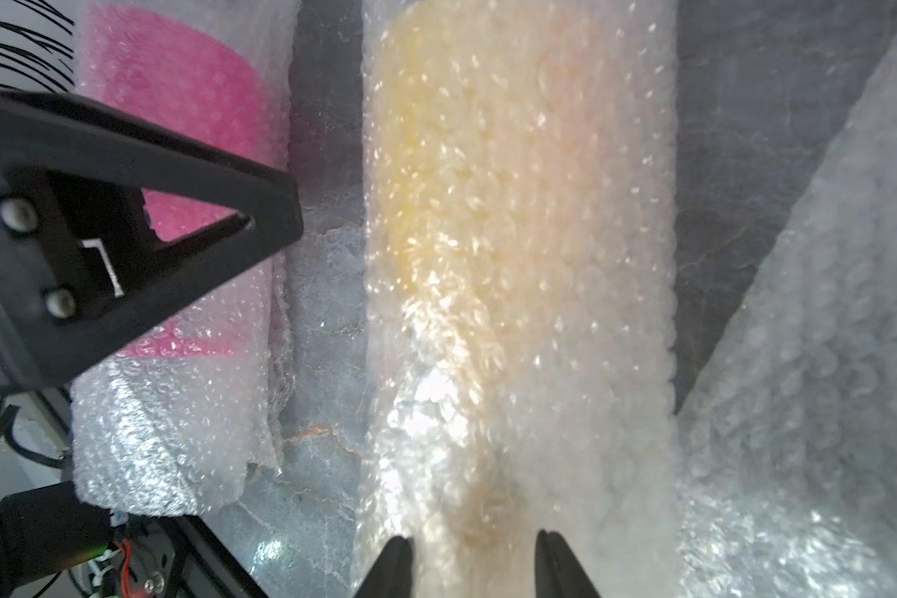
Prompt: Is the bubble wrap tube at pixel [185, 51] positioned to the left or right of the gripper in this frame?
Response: Left

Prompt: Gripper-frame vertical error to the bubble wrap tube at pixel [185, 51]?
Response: Up by 11.9 cm

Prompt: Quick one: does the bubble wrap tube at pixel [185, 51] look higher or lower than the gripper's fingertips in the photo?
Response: Higher

